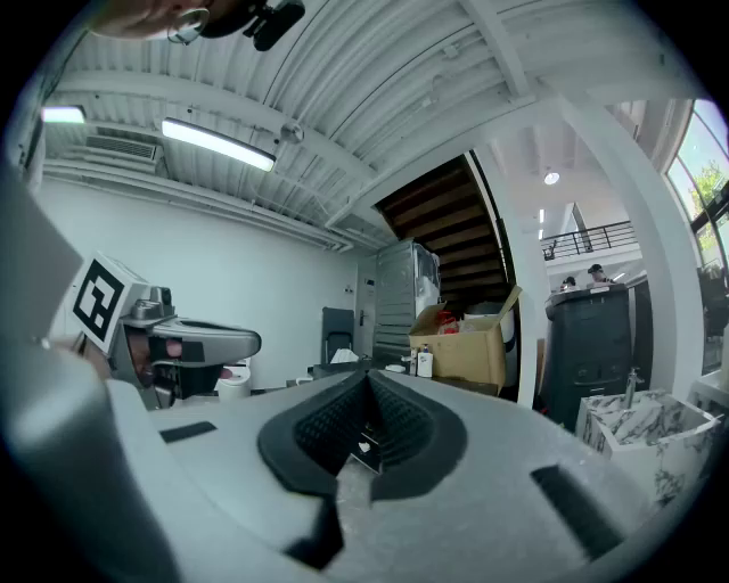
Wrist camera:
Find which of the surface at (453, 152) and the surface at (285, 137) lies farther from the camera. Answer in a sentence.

Comparing the surface at (285, 137) and the surface at (453, 152), the more distant object is the surface at (453, 152).

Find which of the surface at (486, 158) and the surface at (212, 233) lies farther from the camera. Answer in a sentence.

Comparing the surface at (212, 233) and the surface at (486, 158), the more distant object is the surface at (212, 233).

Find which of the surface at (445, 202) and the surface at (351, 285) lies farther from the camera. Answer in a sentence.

Comparing the surface at (351, 285) and the surface at (445, 202), the more distant object is the surface at (351, 285).

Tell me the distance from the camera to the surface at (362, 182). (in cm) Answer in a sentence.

Along the camera's viewing axis, the surface at (362, 182) is 188 centimeters out.

